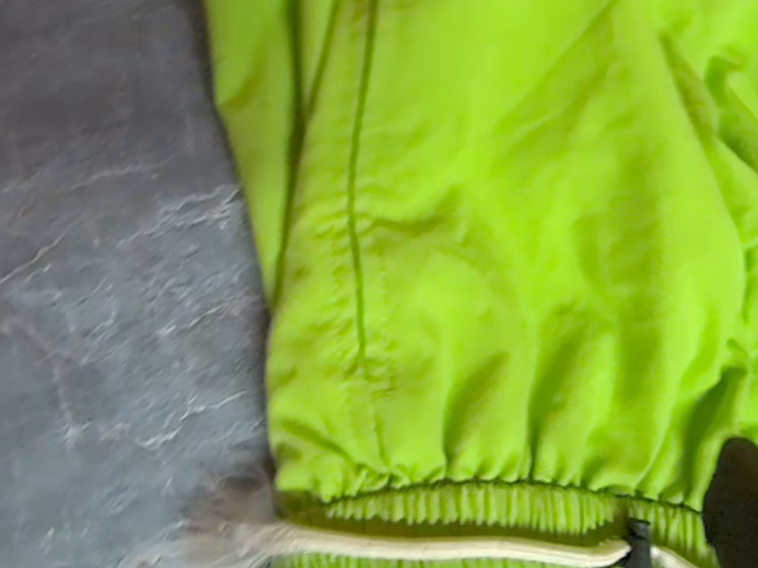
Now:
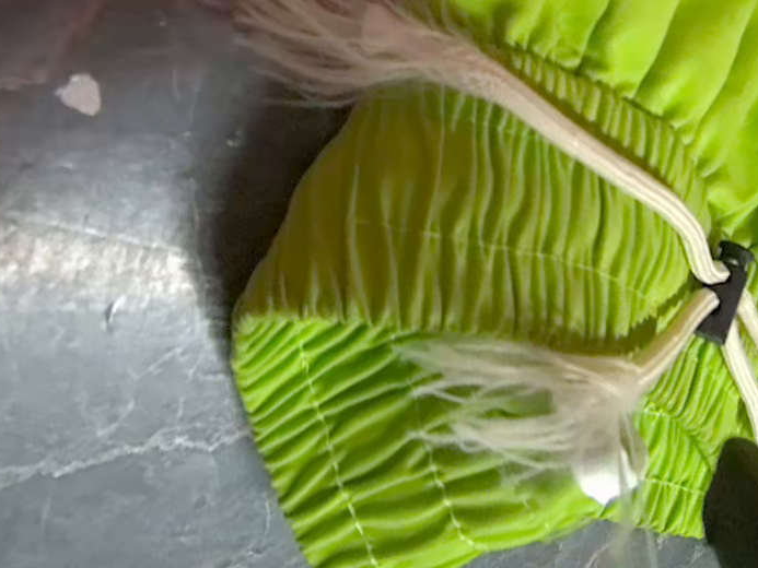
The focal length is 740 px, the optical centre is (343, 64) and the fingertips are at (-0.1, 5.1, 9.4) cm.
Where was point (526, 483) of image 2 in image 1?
out of view
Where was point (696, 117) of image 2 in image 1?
[512, 457]
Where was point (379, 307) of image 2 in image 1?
out of view
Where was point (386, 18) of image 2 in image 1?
[246, 530]
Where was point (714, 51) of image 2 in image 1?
[493, 412]
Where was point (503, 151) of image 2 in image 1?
out of view
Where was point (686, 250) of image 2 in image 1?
[538, 563]
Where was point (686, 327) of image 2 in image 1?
out of view
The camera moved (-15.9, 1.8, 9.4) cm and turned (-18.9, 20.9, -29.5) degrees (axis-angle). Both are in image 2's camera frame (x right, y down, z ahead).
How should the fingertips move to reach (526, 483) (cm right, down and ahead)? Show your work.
Same point in image 1: out of view, so can't triangulate
Depth by eye ≈ 13.0 cm
Right of the camera ≈ 3.2 cm
Down from the camera ≈ 6.9 cm
Offset = (right, down, depth) − fingertips = (3.2, 6.9, 13.0) − (-0.1, 5.1, 9.4) = (3.3, 1.8, 3.6) cm
Between the fingers? no
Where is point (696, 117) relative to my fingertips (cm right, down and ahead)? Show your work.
Same point in image 1: (512, 457)
Lens distortion: small
Without the rotation = (512, 457) rotated by (18.9, -20.9, 29.5) degrees = (106, 157)
Parallax in x = 106 − 696 = -590 px
Pixels from centre = 106 − 343 = -237 px
Depth = (focal length × move right − pixels from centre × move ahead) ÷ parallax = (740 × (-15.9) − (-237) × 9.4) ÷ (-590) = (-11766 − (-2227.8)) ÷ (-590) = -9538.2 ÷ (-590) = 16.2 cm
Right of the camera = (x − centre x) × depth ÷ focal length = (696 − 343) × 16.2 ÷ 740 = 7.7 cm
Down from the camera = (y − centre y) × depth ÷ focal length = (117 − 64) × 16.2 ÷ 740 = 1.2 cm
Offset = (right, down, depth) − fingertips = (7.7, 1.2, 16.2) − (-0.1, 5.1, 9.4) = (7.8, -3.9, 6.8) cm
Between the fingers? no
